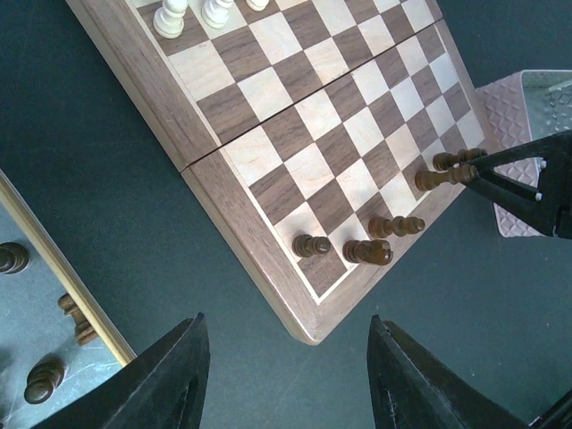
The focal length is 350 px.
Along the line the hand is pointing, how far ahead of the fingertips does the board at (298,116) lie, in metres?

0.174 m

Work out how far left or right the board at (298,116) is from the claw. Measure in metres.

right: 0.005 m

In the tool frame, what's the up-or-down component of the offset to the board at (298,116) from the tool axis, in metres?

up: 0.029 m

